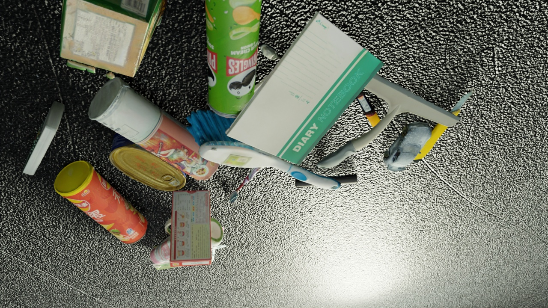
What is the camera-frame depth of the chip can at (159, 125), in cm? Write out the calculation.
Opposite edges: (94, 95), (218, 166)
Real size parallel to the image plane: about 22.8 cm
Size in the image = sqrt((218 - 94)^2 + (166 - 95)^2) = 143 px
Focal length: about 390 px
Distance = focal length * real size / size in the image = 390 * 22.8 / 143 = 62.2 cm
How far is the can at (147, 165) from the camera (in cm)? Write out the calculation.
Opposite edges: (111, 144), (184, 186)
Real size parallel to the image plane: about 14.7 cm
Size in the image = sqrt((184 - 111)^2 + (186 - 144)^2) = 84 px
Distance = focal length * real size / size in the image = 390 * 14.7 / 84 = 68.2 cm
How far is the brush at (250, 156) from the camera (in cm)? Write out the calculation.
Opposite edges: (187, 128), (340, 184)
Real size parallel to the image plane: about 28.1 cm
Size in the image = sqrt((340 - 187)^2 + (184 - 128)^2) = 163 px
Distance = focal length * real size / size in the image = 390 * 28.1 / 163 = 67.2 cm
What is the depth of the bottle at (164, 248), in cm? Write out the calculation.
Opposite edges: (155, 247), (223, 247)
Real size parallel to the image plane: about 15.7 cm
Size in the image = 223 - 155 = 68 px
Distance = focal length * real size / size in the image = 390 * 15.7 / 68 = 90.0 cm
